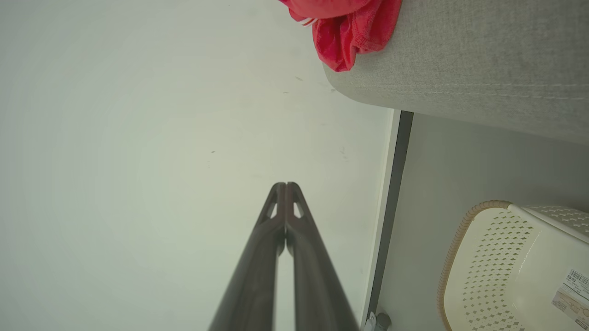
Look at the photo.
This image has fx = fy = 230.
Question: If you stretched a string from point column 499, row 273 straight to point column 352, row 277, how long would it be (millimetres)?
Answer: 565 millimeters.

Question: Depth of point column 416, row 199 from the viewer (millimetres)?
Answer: 702 millimeters.

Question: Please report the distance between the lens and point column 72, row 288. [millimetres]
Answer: 753 millimeters.

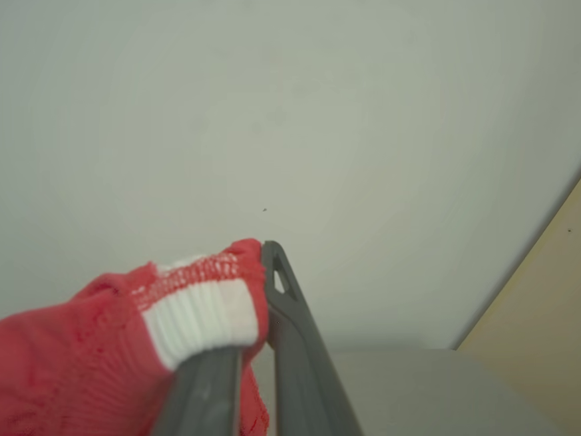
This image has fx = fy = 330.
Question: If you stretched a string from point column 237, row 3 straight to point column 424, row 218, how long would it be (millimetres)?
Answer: 456 millimeters.

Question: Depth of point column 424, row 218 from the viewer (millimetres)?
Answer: 612 millimeters.

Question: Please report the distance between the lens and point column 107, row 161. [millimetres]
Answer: 386 millimeters.

